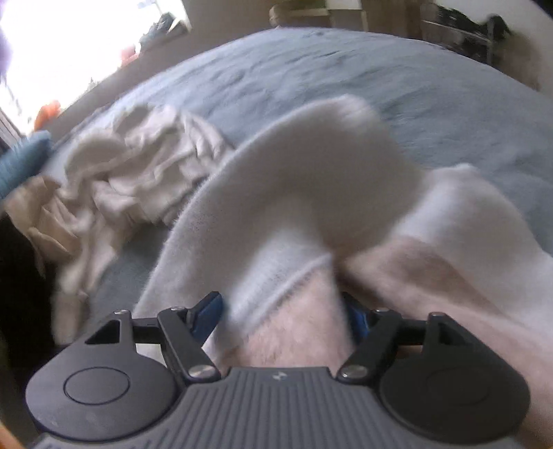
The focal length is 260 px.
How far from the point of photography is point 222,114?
1.215ft

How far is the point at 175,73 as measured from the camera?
0.768 meters

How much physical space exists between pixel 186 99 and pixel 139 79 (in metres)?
1.381

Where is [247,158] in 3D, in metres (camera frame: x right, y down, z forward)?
(-0.019, -0.047, 0.155)

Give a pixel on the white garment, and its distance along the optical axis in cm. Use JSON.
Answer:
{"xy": [311, 193], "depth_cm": 16.3}

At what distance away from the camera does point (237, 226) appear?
0.493 ft

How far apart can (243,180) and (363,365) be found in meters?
0.125

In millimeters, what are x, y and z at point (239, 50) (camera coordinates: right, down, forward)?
(-135, -641, 724)

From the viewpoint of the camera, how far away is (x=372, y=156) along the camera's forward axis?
16.7 cm

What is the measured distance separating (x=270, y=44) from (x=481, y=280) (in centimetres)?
88.2

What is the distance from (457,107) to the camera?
25.8 cm

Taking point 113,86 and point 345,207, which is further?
point 113,86

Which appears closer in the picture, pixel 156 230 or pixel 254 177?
pixel 254 177

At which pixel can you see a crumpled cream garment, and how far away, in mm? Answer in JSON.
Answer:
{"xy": [131, 173], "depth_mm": 311}

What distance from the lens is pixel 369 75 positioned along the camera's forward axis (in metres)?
0.358

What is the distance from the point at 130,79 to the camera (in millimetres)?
1304

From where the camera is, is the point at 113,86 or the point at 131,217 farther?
the point at 113,86

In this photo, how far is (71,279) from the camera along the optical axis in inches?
8.93

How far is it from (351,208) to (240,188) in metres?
0.073
